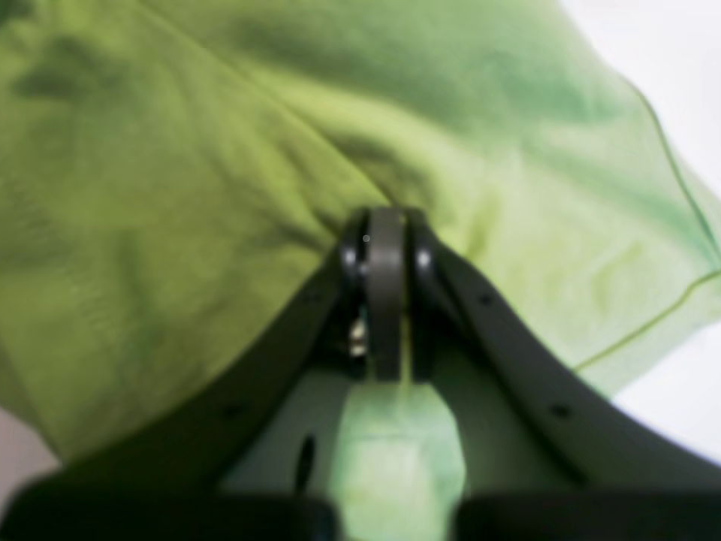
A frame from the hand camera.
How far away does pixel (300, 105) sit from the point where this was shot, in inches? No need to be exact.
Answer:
Depth: 5 inches.
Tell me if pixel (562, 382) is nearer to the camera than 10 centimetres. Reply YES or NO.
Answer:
YES
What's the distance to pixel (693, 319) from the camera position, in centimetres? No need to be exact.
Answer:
Around 15 centimetres.
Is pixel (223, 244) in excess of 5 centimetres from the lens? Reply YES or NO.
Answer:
YES
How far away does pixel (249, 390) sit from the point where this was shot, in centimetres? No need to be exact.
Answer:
It's about 6 centimetres away.
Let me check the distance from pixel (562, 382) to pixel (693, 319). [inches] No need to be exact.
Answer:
It's about 5 inches.
